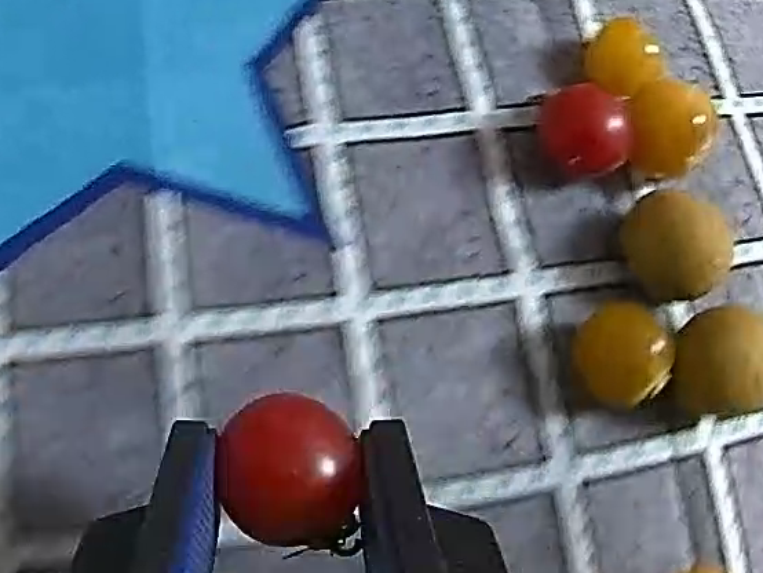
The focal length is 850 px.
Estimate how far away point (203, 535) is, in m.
0.10
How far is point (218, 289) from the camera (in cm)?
18.0
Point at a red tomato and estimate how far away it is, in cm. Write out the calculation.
Pixel: (284, 464)
Edge pixels: (289, 394), (289, 546)
Size in pixels = 546 - 394 = 152 px
Real size ≈ 2.2 cm
Distance = focal length · real size / size in pixels = 850 · 2.2 / 152 = 12.3 cm
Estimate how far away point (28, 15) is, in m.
0.21
